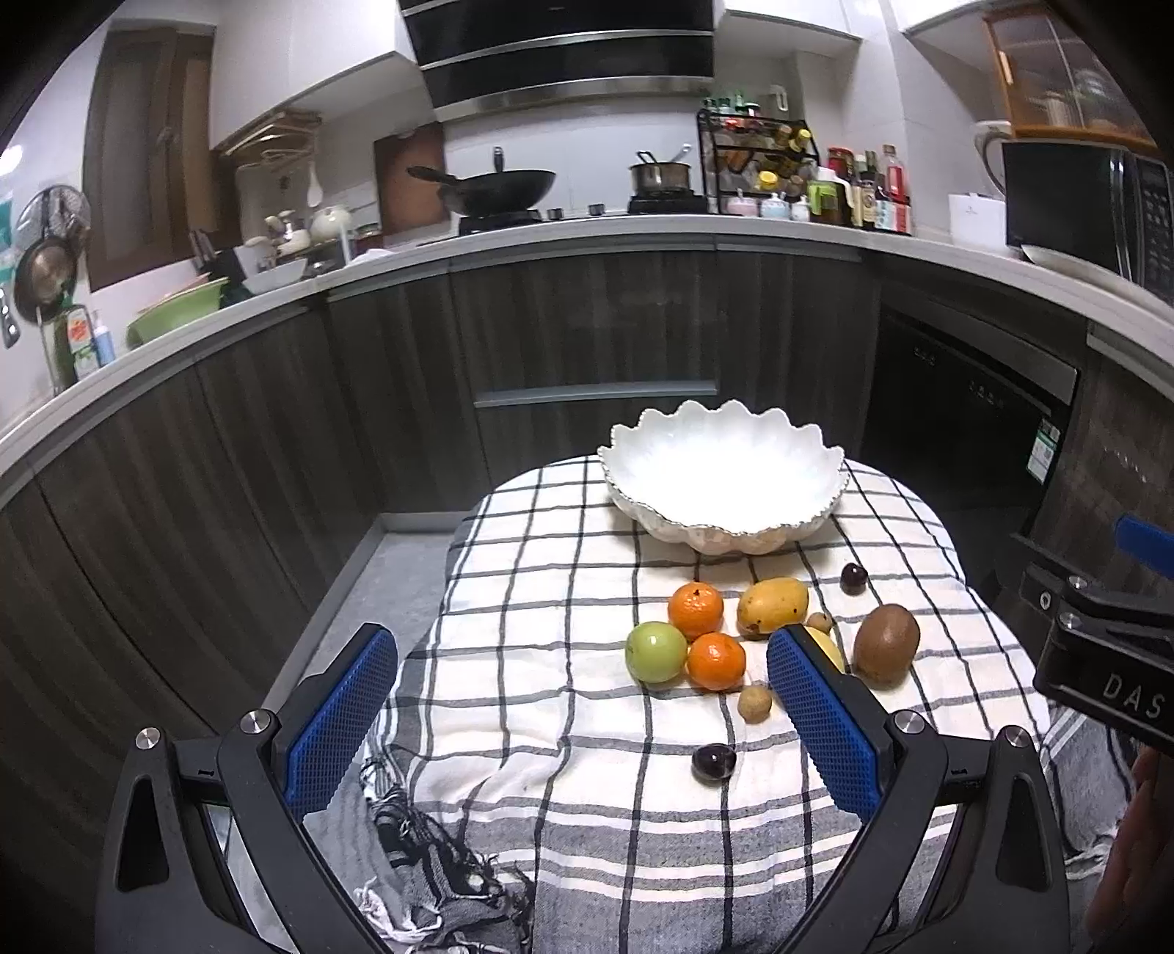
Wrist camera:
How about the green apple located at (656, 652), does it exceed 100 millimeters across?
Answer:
no
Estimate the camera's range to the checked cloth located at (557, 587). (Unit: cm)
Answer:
43.4 centimeters
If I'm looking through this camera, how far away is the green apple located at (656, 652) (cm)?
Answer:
31.2 centimeters
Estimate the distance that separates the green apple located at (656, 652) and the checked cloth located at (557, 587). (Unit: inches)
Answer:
5.8 inches
